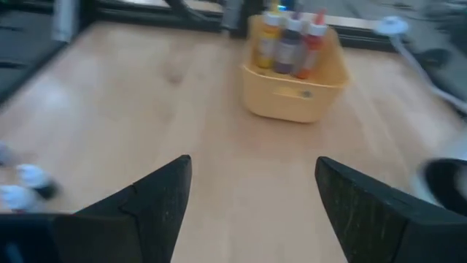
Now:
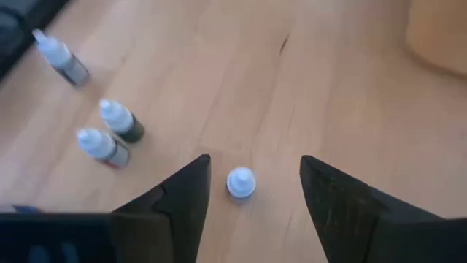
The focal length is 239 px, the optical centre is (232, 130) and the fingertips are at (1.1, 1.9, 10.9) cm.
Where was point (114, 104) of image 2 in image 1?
[34, 167]
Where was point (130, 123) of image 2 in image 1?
[48, 180]
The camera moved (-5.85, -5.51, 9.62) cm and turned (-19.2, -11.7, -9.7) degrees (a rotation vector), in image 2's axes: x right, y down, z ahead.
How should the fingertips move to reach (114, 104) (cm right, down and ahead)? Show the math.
Same point in image 1: (34, 167)
Lens distortion: small
Without the rotation = (34, 167) rotated by (19.2, 11.7, 9.7) degrees = (105, 60)
Disparity in y = 60 − 104 = -44 px
Pixels from centre = 60 − 130 = -70 px
Depth = (focal length × move down − pixels from centre × move ahead) ÷ disparity = (239 × (-5.51) − (-70) × 9.62) ÷ (-44) = (-1316.89 − (-673.4)) ÷ (-44) = -643.49 ÷ (-44) = 14.6 cm
Right of the camera = (x − centre x) × depth ÷ focal length = (114 − 232) × 14.6 ÷ 239 = -7.2 cm
Down from the camera = (y − centre y) × depth ÷ focal length = (104 − 130) × 14.6 ÷ 239 = -1.6 cm
Offset = (right, down, depth) − fingertips = (-7.2, -1.6, 14.6) − (1.1, 1.9, 10.9) = (-8.3, -3.5, 3.7) cm
Between the fingers? no
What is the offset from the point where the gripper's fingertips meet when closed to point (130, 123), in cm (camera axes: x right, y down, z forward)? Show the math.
Same point in image 1: (48, 180)
Lens distortion: small
Without the rotation = (48, 180) rotated by (19.2, 11.7, 9.7) degrees = (116, 74)
Disparity in y = 74 − 123 = -49 px
Pixels from centre = 74 − 130 = -56 px
Depth = (focal length × move down − pixels from centre × move ahead) ÷ disparity = (239 × (-5.51) − (-56) × 9.62) ÷ (-49) = (-1316.89 − (-538.72)) ÷ (-49) = -778.17 ÷ (-49) = 15.9 cm
Right of the camera = (x − centre x) × depth ÷ focal length = (130 − 232) × 15.9 ÷ 239 = -6.8 cm
Down from the camera = (y − centre y) × depth ÷ focal length = (123 − 130) × 15.9 ÷ 239 = -0.5 cm
Offset = (right, down, depth) − fingertips = (-6.8, -0.5, 15.9) − (1.1, 1.9, 10.9) = (-7.9, -2.4, 5.0) cm
Between the fingers? no
